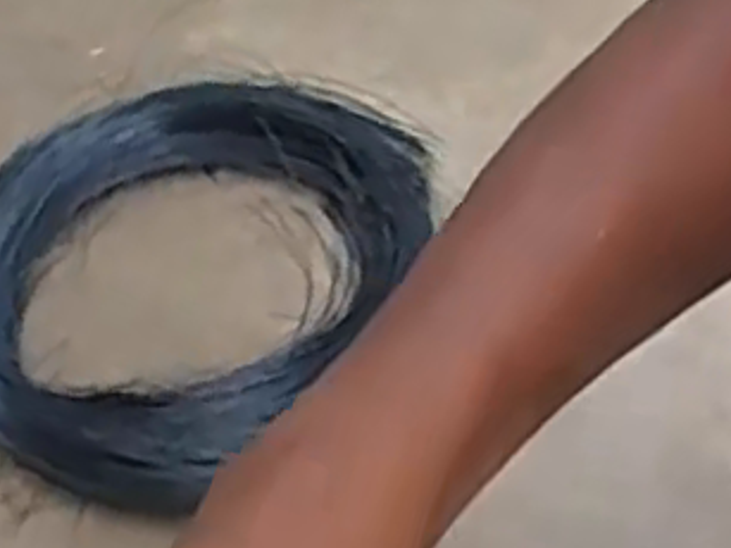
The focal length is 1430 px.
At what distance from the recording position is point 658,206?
329mm

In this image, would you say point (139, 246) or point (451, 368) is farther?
point (139, 246)

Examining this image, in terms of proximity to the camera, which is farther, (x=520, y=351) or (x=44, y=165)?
(x=44, y=165)

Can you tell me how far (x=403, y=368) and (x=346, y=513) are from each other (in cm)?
3.9

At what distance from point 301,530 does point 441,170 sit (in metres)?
0.682

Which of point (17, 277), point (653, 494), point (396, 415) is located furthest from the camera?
point (17, 277)

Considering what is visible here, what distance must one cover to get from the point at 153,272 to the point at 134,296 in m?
0.024

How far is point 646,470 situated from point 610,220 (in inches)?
19.58

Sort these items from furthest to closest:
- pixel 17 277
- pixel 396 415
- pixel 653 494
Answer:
pixel 17 277 → pixel 653 494 → pixel 396 415

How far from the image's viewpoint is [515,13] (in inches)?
42.14

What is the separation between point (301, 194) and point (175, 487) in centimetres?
24.7

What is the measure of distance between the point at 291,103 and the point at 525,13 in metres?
0.226

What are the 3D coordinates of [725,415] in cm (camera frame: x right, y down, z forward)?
(20.4, 8.0, 82.2)

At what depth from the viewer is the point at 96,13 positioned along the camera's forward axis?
1.082 m

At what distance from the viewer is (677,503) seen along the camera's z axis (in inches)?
31.08

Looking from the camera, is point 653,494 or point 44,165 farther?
point 44,165

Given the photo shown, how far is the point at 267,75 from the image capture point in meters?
0.965

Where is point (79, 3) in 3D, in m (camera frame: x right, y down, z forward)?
(-0.221, -0.209, 1.099)

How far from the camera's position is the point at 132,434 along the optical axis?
0.780m

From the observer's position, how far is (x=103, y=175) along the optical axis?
36.69 inches

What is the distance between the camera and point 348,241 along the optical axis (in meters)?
0.917

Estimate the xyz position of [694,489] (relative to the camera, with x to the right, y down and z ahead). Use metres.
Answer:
(0.181, 0.118, 0.795)

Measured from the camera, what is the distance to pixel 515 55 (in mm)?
1039
